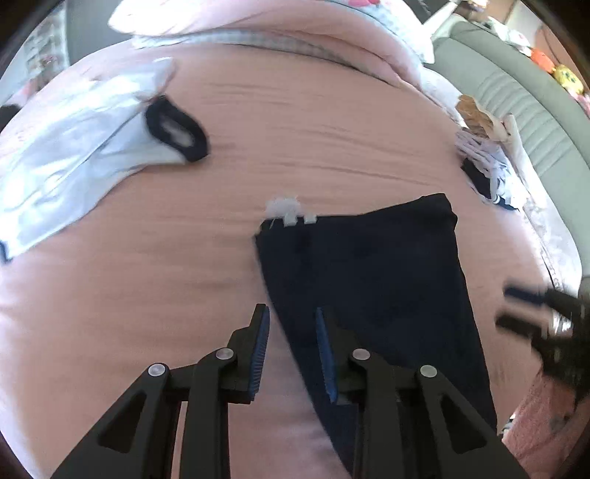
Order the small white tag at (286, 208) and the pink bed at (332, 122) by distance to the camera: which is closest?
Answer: The small white tag
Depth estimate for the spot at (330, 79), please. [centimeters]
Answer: Approximately 37.3 centimeters
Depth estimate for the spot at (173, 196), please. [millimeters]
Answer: Approximately 169 millimeters
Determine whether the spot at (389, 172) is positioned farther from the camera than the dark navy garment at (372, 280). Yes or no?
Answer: Yes
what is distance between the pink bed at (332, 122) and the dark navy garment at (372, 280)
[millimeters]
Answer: Approximately 227 millimeters
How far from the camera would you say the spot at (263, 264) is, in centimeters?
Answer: Approximately 15.5 centimeters
